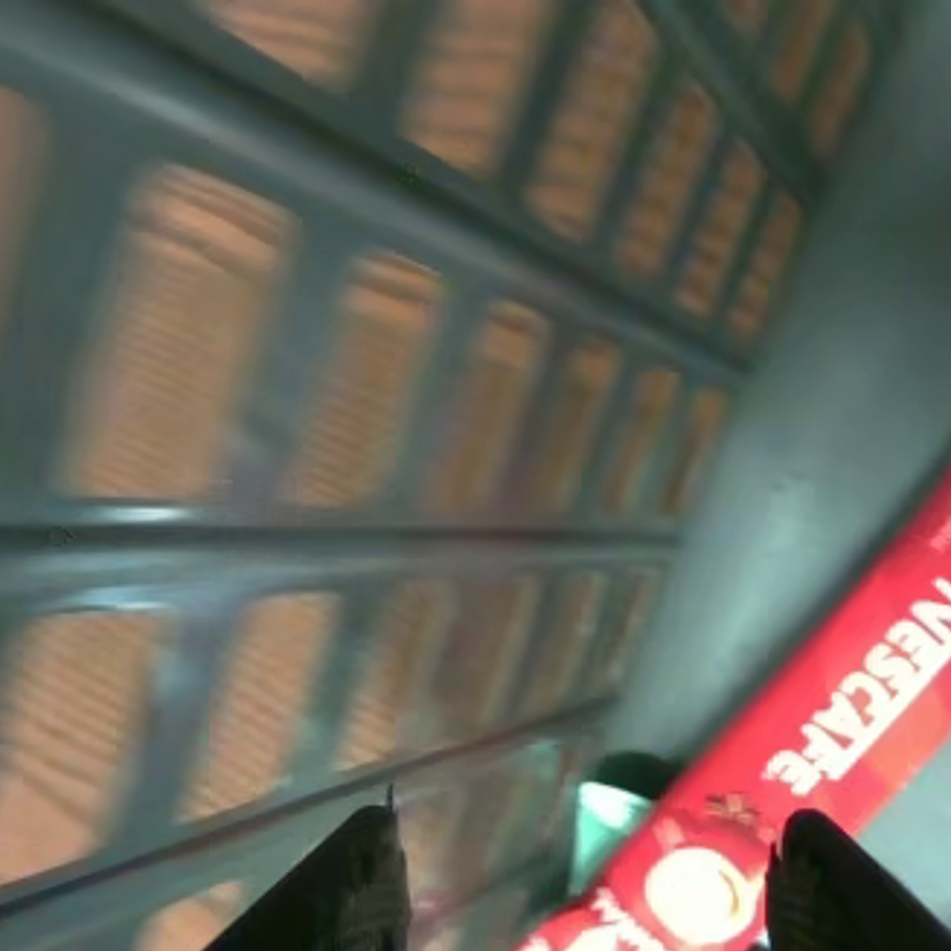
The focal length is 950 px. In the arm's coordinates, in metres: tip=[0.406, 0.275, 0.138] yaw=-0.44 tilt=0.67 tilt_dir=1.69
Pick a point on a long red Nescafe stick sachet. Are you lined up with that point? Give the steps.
Long red Nescafe stick sachet: pixel (830, 713)
Spot straight below the gripper: (785, 731)
Gap right in the image ≈ 0.009 m
Gap up in the image ≈ 0.004 m
Image right, in the arm's axes = (cos(yaw), sin(yaw)) = (cos(-0.44), sin(-0.44)) = (0.905, -0.426)
Image up, in the arm's axes = (-sin(yaw), cos(yaw)) = (0.426, 0.905)
Move = gap right * image right + gap up * image up = 0.009 * (0.905, -0.426) + 0.004 * (0.426, 0.905) = (0.010, 0.000) m
New position = tip + move = (0.406, 0.275) + (0.010, 0.000) = (0.416, 0.275) m
Distance to move = sqrt(0.010^2 + 0.000^2) = 0.010 m
Lined up (within 0.02 m)? 0.010 < 0.02, so yes
